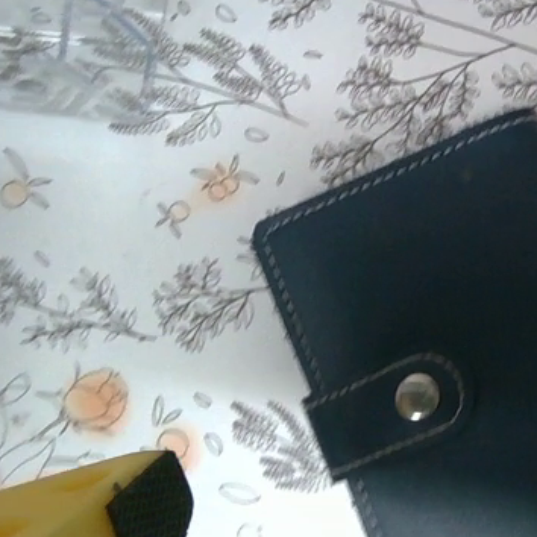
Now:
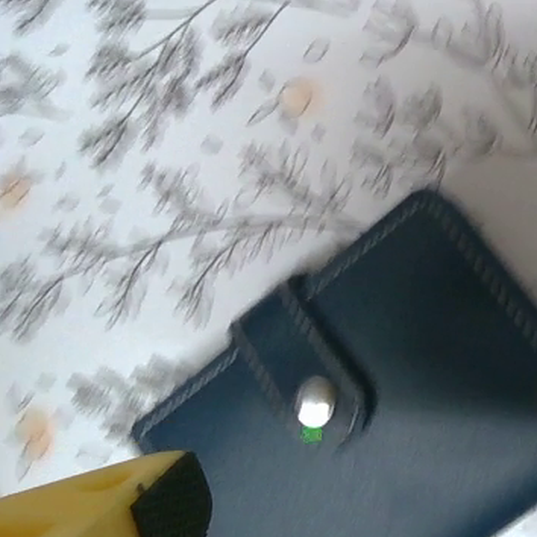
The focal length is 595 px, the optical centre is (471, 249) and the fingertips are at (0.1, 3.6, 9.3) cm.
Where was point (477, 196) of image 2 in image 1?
out of view
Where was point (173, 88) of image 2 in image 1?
[437, 124]
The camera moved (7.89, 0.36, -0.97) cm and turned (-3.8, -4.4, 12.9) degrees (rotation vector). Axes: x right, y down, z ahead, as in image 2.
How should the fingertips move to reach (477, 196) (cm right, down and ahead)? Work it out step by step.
In image 1: out of view, so can't triangulate
Depth by eye ≈ 15.1 cm
Right of the camera = (x - centre x) · depth / focal length = (477 - 471) · 15.1 / 595 = 0.2 cm
Down from the camera = (y - centre y) · depth / focal length = (196 - 249) · 15.1 / 595 = -1.3 cm
Offset = (right, down, depth) - fingertips = (0.2, -1.3, 15.1) - (0.1, 3.6, 9.3) = (0.1, -4.9, 5.8) cm
Between the fingers? no
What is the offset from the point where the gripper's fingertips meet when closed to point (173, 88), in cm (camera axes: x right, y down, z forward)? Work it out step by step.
In image 1: (437, 124)
Lens distortion: small
With the camera's turn undone = (437, 124) rotated by (3.8, 4.4, -12.9) degrees = (450, 89)
Parallax in x = 450 - 173 = 277 px
Pixels from centre = 450 - 471 = -21 px
Depth = (focal length · move right - pixels from centre · move ahead) / parallax = (595 · 7.89 - (-21) · (-0.97)) / 277 = (4694.55 - 20.37) / 277 = 4674.18 / 277 = 16.9 cm
Right of the camera = (x - centre x) · depth / focal length = (173 - 471) · 16.9 / 595 = -8.5 cm
Down from the camera = (y - centre y) · depth / focal length = (88 - 249) · 16.9 / 595 = -4.6 cm
Offset = (right, down, depth) - fingertips = (-8.5, -4.6, 16.9) - (0.1, 3.6, 9.3) = (-8.6, -8.2, 7.6) cm
Between the fingers? no
